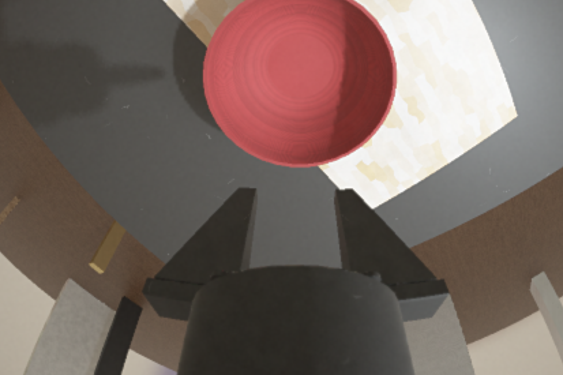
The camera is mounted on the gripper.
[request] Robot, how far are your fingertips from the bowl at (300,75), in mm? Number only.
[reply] 158
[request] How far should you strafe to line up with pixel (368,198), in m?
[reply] right 0.081
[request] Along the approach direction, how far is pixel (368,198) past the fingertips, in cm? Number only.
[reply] 16.2
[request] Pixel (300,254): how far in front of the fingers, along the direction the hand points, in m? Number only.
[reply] 0.164
